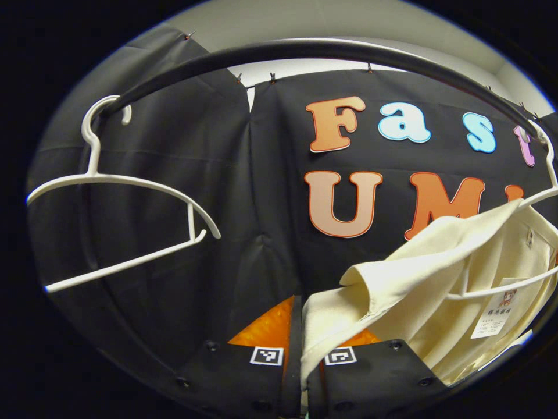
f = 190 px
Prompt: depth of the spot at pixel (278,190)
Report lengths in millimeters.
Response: 964 mm.

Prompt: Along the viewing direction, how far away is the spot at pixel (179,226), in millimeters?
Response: 576 mm.

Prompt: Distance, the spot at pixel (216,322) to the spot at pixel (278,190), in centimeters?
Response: 80.2 cm.

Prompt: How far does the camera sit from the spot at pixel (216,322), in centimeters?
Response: 66.2 cm.

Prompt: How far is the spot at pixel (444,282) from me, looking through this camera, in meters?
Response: 0.094 m.

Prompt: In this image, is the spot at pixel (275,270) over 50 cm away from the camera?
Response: Yes.

